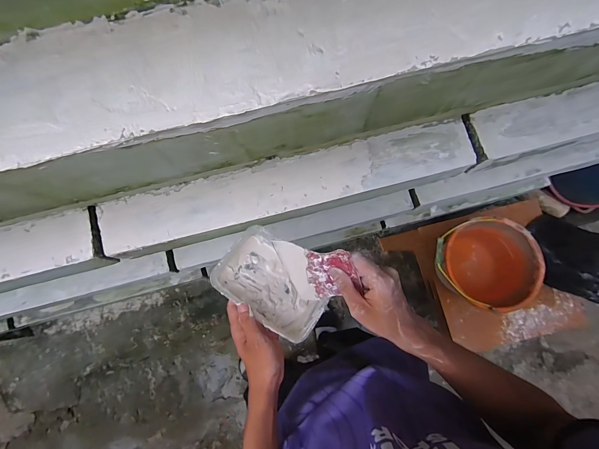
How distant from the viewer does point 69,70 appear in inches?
7.95

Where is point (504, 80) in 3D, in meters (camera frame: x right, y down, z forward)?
(0.166, -0.117, 0.248)

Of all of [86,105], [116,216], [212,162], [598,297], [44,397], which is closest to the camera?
[86,105]

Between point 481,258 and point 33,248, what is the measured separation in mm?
1155

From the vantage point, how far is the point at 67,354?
1.43 m

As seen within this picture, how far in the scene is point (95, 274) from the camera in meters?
0.71

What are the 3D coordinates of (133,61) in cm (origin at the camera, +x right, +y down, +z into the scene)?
(-11.0, -10.8, 20.2)

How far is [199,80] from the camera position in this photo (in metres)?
0.20

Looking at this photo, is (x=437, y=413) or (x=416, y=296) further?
(x=416, y=296)

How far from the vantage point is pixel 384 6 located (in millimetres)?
211

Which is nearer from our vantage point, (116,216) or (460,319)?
(116,216)

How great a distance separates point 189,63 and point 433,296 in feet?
3.66

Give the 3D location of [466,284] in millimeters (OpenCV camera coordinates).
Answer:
(577, 209, 1057)

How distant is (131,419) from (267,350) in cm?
136.6

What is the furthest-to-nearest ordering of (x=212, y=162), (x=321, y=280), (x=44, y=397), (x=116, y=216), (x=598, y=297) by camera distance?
1. (x=44, y=397)
2. (x=598, y=297)
3. (x=116, y=216)
4. (x=321, y=280)
5. (x=212, y=162)

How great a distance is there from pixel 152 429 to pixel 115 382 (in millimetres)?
269

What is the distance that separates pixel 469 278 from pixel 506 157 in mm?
659

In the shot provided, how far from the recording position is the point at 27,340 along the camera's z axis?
1440 millimetres

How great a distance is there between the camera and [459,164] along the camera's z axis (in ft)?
1.61

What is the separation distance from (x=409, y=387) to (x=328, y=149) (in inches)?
15.28

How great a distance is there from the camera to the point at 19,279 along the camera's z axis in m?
0.46

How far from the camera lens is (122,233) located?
46.2 cm

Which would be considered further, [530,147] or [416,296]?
[416,296]
